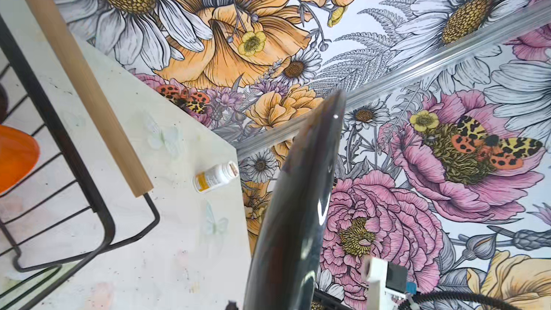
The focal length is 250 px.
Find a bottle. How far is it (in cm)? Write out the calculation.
Location: (216, 176)
Edge pixels: (194, 185), (237, 167)
Span in pixels = sqrt((237 - 194)^2 + (185 - 167)^2) = 47 px
Actual span ≈ 11.7 cm
Distance from the camera = focal length * actual span / span in pixels = 250 * 11.7 / 47 = 62.2 cm
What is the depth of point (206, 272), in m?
0.549
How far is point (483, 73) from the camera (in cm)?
61.9
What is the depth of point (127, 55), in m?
0.516
